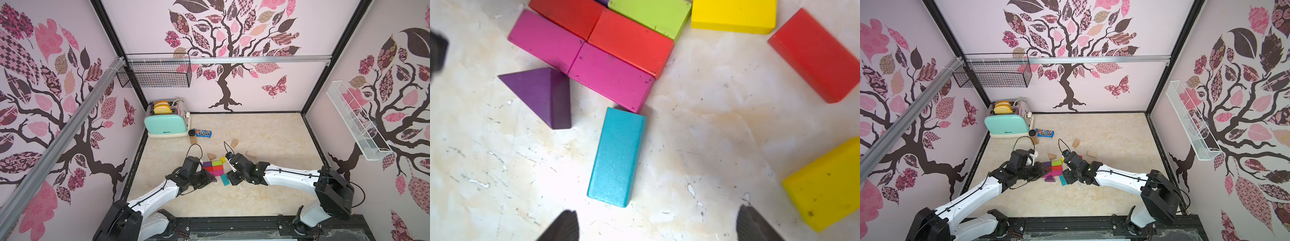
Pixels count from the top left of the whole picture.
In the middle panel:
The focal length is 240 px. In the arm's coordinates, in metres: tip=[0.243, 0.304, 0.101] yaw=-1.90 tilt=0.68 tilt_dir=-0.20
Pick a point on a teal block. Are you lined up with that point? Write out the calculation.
Teal block: pixel (617, 156)
Going straight down, the gripper lands at: (670, 183)
Error right in the image ≈ -0.037 m
Error up in the image ≈ 0.019 m
Image right, in the arm's axes = (cos(yaw), sin(yaw)) = (cos(-1.90), sin(-1.90)) = (-0.323, -0.946)
Image up, in the arm's axes = (-sin(yaw), cos(yaw)) = (0.946, -0.323)
Move = error right × image right + error up × image up = -0.037 × (-0.323, -0.946) + 0.019 × (0.946, -0.323) = (0.030, 0.029) m
New position = tip + move = (0.243, 0.304) + (0.030, 0.029) = (0.273, 0.333) m
Length of the move = √(0.030² + 0.029²) = 0.042 m
Lined up (within 0.02 m)? 0.042 ≥ 0.02, so no
